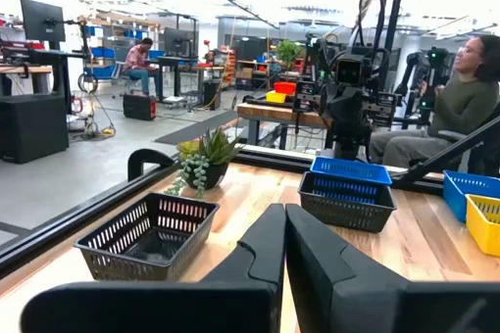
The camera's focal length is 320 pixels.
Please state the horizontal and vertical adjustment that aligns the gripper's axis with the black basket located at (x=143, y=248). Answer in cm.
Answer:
Go 16.3 cm to the left and 18.9 cm down.
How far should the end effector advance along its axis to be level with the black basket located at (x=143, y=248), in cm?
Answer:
I'd say 25.4 cm.
